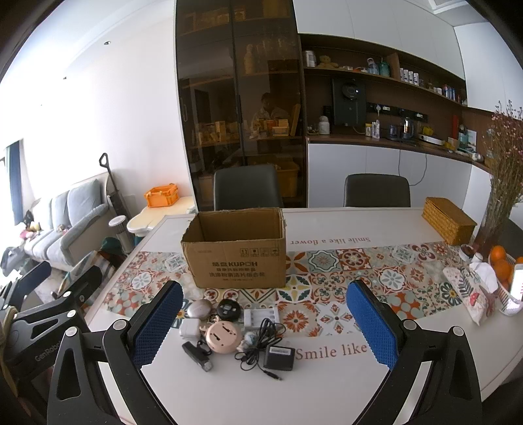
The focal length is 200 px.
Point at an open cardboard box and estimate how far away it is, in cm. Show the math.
Pixel: (237, 253)
Opposite edges: (182, 249), (286, 247)
Span in pixels = sqrt((286 - 182)^2 + (249 - 247)^2) = 104 px
True span ≈ 22.7 cm
Distance from the camera = focal length * true span / span in pixels = 200 * 22.7 / 104 = 43.7 cm
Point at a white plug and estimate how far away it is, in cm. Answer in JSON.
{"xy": [190, 329], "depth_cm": 35.5}
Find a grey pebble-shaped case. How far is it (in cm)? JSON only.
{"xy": [199, 309], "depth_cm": 40.3}
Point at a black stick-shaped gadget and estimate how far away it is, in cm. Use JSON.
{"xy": [197, 356], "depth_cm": 30.1}
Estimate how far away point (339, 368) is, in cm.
28.3
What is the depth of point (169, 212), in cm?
154.8
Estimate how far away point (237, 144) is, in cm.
130.4
